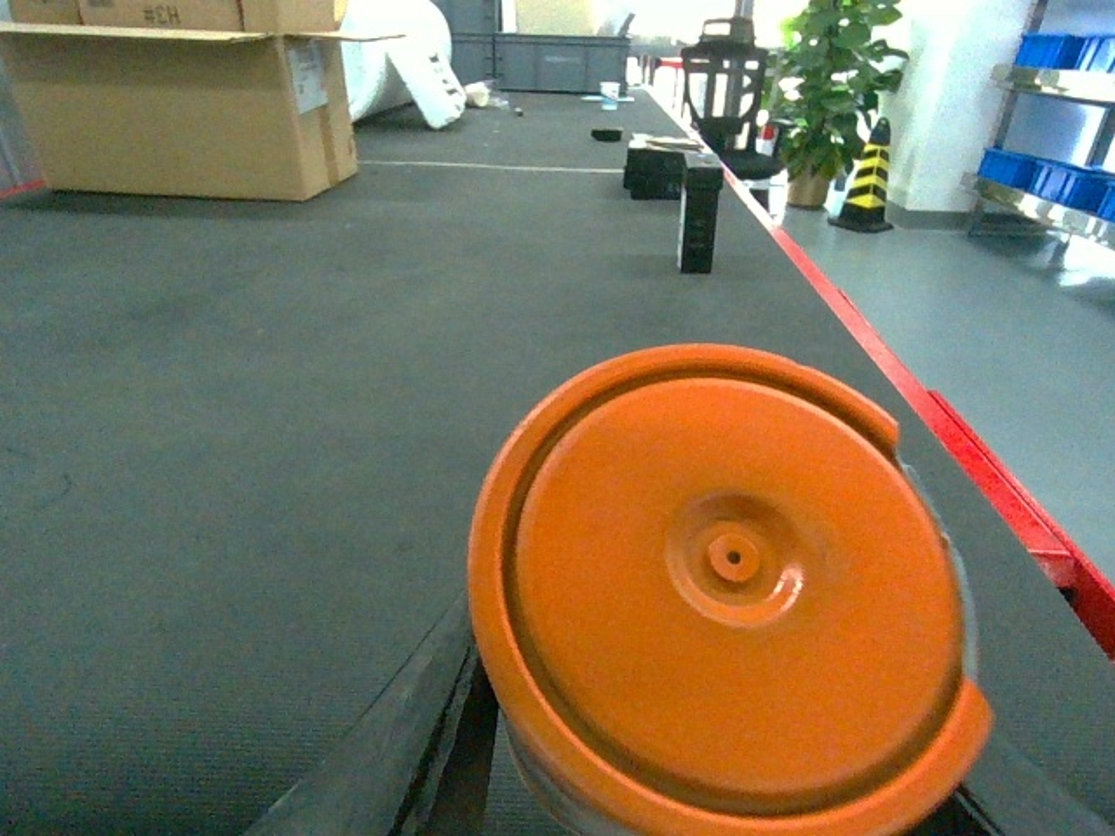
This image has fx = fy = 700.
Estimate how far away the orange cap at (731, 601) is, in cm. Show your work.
True size ≈ 4.5 cm
Endpoints: (485, 663), (946, 547)
Size in pixels = √((946 − 485)² + (663 − 547)²) = 475 px
Distance from the camera = focal length × true size ÷ size in pixels = 700 × 4.5 ÷ 475 = 6.6 cm
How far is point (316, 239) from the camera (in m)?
0.999
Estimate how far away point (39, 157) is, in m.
1.163
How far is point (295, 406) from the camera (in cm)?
58.6
